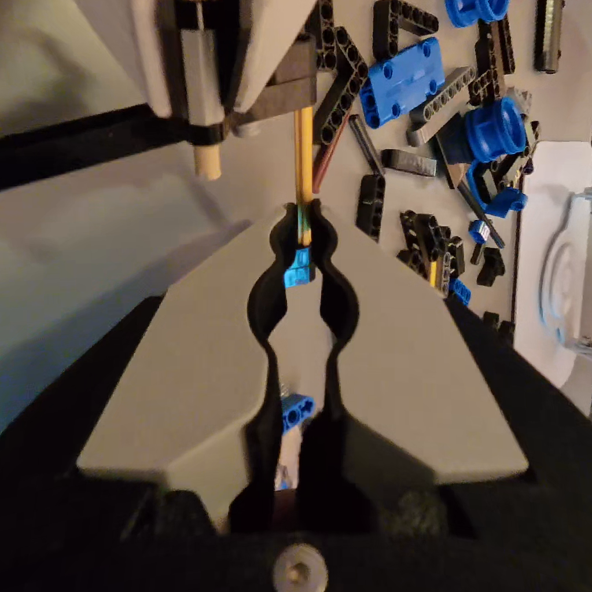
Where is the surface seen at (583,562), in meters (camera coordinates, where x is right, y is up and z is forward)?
(0.033, -0.031, 0.057)

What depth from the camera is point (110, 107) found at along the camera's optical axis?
11.9 centimetres

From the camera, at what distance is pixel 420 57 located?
7.74 inches

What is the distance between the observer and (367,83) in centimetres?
18.0

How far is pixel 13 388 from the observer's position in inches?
4.65

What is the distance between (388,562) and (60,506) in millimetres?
41

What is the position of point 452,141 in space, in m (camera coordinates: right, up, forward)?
(0.080, 0.080, 0.230)

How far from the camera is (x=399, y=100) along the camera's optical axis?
0.192m

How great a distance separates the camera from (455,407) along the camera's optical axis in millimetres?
74

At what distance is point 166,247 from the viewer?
0.139 meters

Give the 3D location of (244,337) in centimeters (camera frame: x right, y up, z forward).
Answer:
(-0.9, -0.7, 8.6)

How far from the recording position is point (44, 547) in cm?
5.9

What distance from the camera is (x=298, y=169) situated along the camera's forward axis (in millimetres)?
129
